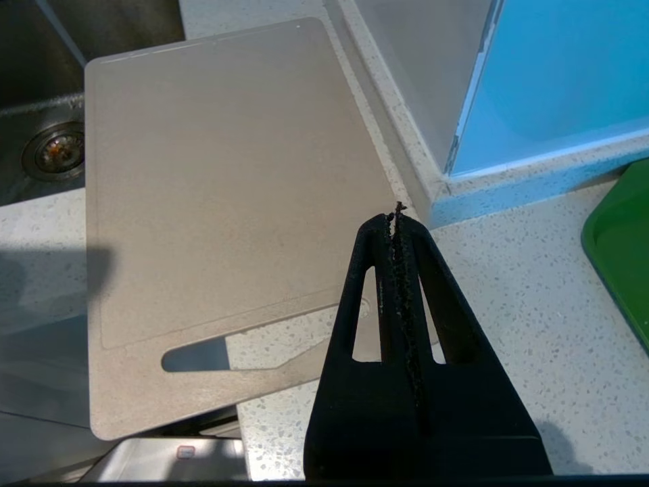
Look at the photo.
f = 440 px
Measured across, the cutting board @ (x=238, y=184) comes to 23.9 cm.
